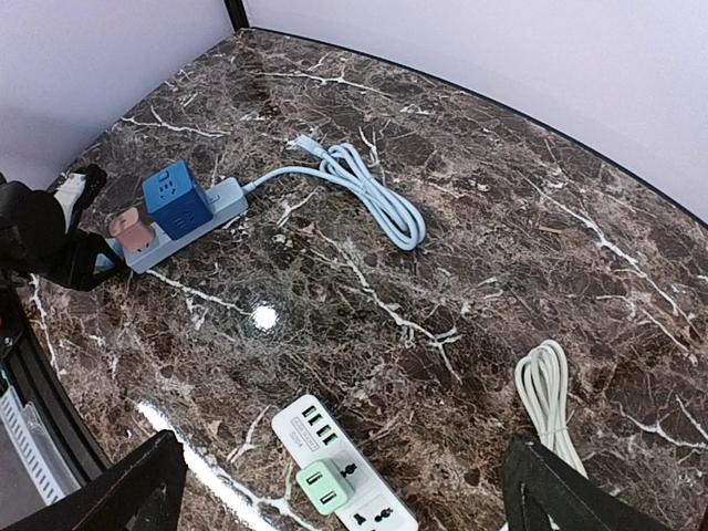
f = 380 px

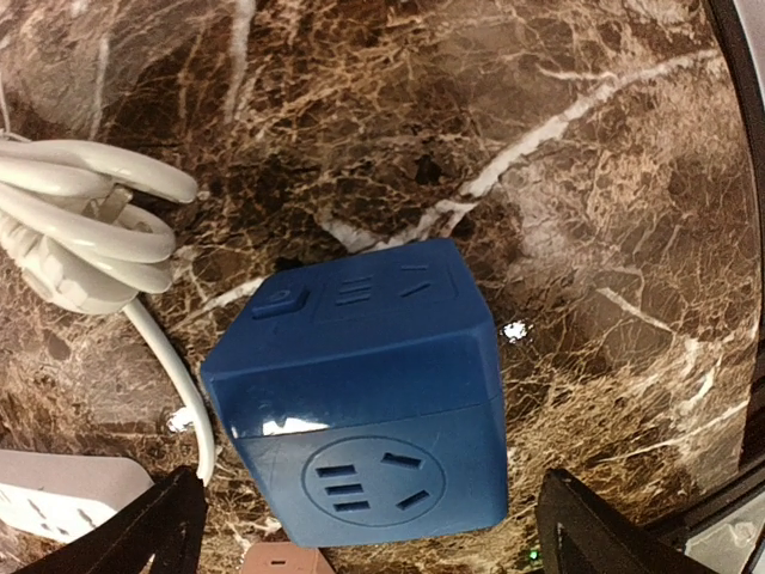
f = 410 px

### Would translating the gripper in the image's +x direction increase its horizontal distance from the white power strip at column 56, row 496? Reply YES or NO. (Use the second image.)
YES

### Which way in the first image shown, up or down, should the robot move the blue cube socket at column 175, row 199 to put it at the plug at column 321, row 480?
down

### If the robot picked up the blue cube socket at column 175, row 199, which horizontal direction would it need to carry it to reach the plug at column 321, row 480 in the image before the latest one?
right

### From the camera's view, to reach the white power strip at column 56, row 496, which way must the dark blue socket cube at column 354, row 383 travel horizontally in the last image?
left

